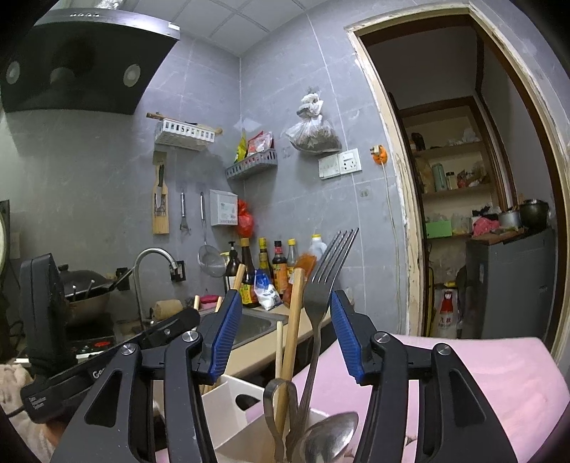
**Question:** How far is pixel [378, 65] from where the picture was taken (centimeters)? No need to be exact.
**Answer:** 129 centimeters.

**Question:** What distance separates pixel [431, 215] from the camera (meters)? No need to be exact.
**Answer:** 1.63 meters.

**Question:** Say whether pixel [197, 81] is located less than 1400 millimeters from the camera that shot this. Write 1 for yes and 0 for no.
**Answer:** 1

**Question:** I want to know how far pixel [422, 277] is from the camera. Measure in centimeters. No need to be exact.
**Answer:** 64 centimeters.

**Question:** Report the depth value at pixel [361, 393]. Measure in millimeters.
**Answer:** 248 millimeters.

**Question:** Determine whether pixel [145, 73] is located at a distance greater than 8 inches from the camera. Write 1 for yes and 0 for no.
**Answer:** 1

